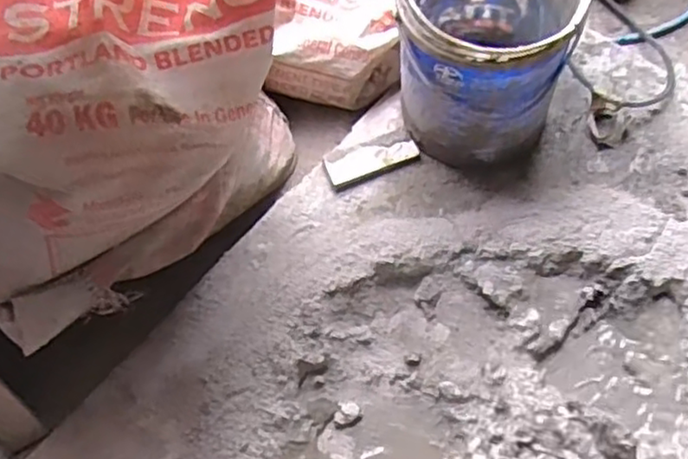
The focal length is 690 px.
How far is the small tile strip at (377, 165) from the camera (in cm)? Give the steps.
Edge pixels: (327, 177), (418, 147)
Physical size ≈ 10.7 cm
Size in pixels = √((418 − 327)² + (177 − 147)²) = 96 px
Depth = focal length × physical size ÷ size in pixels = 690 × 10.7 ÷ 96 = 76.9 cm
